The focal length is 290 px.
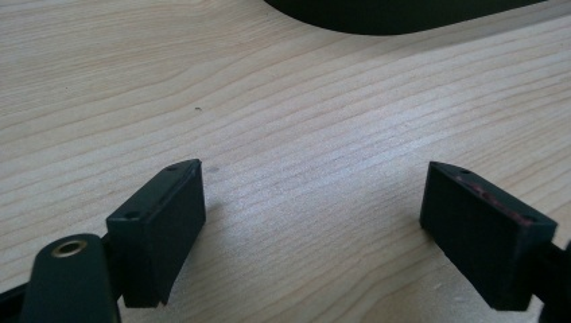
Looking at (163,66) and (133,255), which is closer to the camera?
(133,255)

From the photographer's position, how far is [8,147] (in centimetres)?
11.8

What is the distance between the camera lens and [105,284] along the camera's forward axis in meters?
0.049

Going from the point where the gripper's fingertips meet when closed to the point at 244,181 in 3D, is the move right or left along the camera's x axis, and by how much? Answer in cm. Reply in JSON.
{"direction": "left", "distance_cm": 2.6}

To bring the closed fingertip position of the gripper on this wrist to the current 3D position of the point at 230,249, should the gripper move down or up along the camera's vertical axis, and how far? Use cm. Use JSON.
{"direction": "down", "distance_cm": 2.3}

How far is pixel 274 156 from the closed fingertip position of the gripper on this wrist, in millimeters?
18

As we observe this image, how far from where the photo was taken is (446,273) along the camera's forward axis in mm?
99

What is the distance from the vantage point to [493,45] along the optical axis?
151 millimetres

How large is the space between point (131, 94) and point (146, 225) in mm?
94

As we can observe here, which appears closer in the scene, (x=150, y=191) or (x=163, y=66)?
(x=150, y=191)

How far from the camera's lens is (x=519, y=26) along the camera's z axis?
0.518ft

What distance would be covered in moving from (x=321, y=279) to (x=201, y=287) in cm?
4.0

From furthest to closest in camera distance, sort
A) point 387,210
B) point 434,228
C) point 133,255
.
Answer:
point 387,210 → point 434,228 → point 133,255

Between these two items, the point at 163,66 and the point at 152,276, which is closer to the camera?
the point at 152,276

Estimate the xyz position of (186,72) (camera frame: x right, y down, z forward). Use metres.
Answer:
(-0.047, -0.043, 0.139)

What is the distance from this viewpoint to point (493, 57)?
0.147m

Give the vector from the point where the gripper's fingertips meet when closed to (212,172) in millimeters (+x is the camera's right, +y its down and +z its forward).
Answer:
(-38, -3, 1)

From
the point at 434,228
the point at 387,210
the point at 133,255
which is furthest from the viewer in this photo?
the point at 387,210

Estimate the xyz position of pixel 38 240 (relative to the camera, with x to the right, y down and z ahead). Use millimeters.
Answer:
(-86, 27, 101)

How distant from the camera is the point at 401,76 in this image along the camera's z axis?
140 mm

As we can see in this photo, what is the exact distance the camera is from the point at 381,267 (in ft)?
0.328

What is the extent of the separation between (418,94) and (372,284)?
3.45 inches

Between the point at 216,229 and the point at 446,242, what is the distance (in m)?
0.074

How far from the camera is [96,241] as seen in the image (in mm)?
59

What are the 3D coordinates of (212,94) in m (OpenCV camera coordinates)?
(-0.033, -0.030, 0.133)

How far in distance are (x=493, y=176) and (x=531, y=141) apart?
0.090 ft

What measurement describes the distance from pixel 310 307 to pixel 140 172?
0.263 feet
